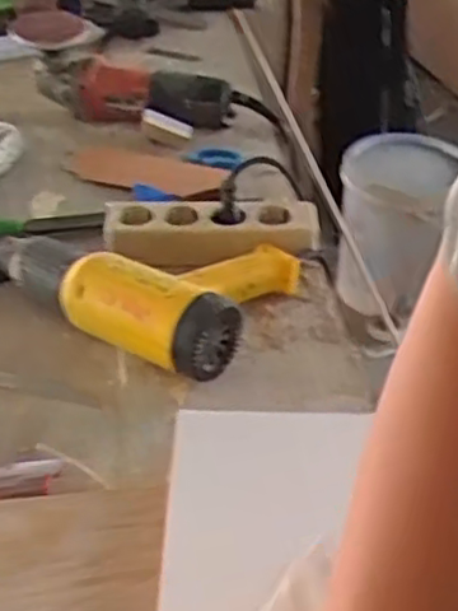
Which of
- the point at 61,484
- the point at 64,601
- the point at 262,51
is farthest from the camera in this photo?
the point at 262,51

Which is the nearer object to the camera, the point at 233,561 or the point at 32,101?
the point at 233,561

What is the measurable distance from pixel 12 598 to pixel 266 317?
0.35 m

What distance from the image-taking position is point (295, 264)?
2.515 feet

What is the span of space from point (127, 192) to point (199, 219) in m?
0.14

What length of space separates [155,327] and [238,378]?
0.08 metres

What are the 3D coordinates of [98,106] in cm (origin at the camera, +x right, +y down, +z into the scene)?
(-15.9, -24.0, 106.5)

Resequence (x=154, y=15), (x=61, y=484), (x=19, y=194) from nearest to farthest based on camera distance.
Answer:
(x=61, y=484) → (x=19, y=194) → (x=154, y=15)

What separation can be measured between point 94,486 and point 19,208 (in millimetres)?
430

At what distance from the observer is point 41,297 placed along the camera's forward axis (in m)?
0.75

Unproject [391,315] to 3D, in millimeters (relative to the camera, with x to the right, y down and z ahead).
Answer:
(406, 25, 2084)

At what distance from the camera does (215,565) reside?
49.2 cm

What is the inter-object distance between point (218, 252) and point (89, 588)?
1.262 ft

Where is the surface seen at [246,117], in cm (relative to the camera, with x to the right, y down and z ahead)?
(2.2, -22.4, 104.6)

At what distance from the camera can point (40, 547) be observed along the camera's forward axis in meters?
0.52

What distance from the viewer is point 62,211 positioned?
91.3 centimetres

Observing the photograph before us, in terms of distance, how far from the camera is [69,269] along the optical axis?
706 millimetres

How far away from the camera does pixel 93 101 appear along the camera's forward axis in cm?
106.7

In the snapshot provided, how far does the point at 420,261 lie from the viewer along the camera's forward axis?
213.1 centimetres

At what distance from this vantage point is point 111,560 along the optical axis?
0.52m

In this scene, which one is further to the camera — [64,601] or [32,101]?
[32,101]

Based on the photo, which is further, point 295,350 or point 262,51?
point 262,51

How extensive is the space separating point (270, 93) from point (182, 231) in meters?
0.99
